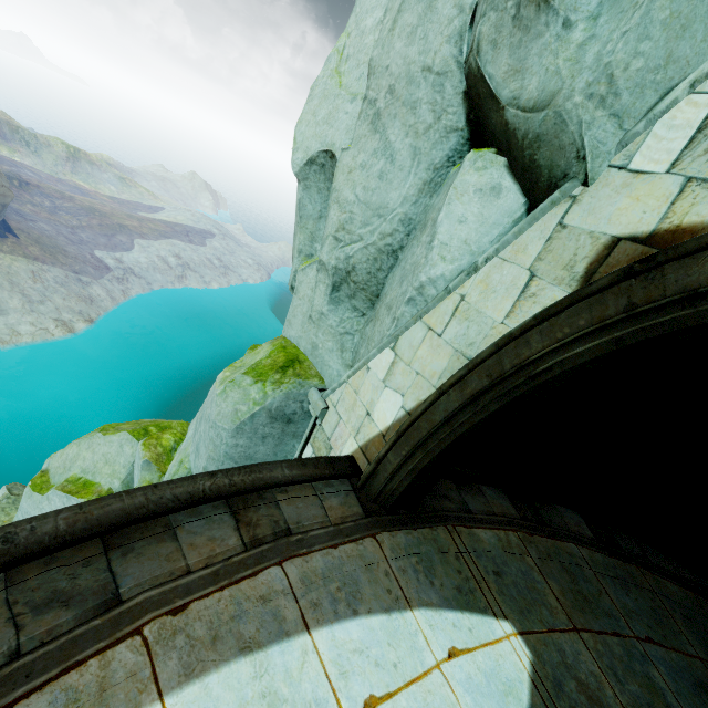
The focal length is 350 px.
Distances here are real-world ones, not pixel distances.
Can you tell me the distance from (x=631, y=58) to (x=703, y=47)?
14.5 inches

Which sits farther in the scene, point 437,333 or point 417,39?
point 417,39

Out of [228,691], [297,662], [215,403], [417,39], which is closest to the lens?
[228,691]

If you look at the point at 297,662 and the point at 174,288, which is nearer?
the point at 297,662

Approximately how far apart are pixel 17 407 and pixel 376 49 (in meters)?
27.1

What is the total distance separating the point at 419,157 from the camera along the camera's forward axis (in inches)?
152

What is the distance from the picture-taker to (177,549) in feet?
8.55

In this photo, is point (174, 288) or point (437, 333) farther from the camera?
point (174, 288)

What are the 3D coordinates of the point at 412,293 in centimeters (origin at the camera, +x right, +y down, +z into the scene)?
(58, -60, 352)

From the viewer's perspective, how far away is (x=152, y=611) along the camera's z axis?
2232 mm

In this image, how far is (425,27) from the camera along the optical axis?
3.55m

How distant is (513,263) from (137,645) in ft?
11.7

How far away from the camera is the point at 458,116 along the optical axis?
137 inches

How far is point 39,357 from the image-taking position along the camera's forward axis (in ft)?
80.0

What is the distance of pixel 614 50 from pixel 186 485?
4.21m

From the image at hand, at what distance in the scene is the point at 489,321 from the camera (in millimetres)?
2918

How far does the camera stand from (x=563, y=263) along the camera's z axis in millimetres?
2486

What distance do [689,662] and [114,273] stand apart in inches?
1714

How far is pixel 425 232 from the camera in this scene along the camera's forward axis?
3.69 m

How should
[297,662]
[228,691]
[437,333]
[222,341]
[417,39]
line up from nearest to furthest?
[228,691] < [297,662] < [437,333] < [417,39] < [222,341]

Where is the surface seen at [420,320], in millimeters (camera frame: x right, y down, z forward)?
(675, -340, 3572)

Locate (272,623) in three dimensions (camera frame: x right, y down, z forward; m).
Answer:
(-0.56, 1.86, 2.45)

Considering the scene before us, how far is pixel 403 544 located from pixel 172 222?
59.3 metres
